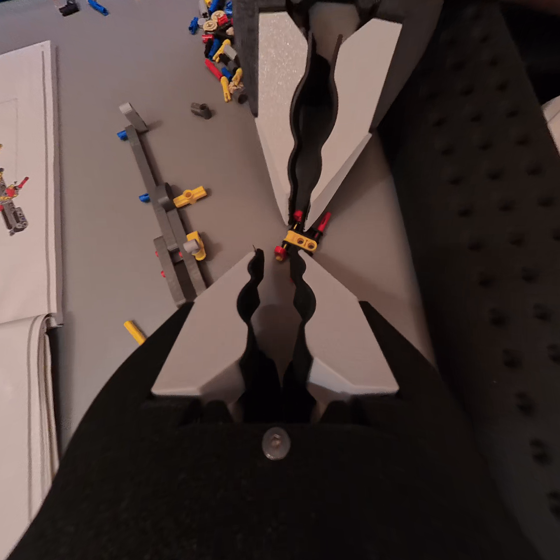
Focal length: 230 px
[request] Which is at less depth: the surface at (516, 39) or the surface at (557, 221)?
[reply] the surface at (557, 221)
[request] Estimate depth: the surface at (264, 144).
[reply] 5.4 inches
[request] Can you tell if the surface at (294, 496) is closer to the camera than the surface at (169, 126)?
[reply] yes
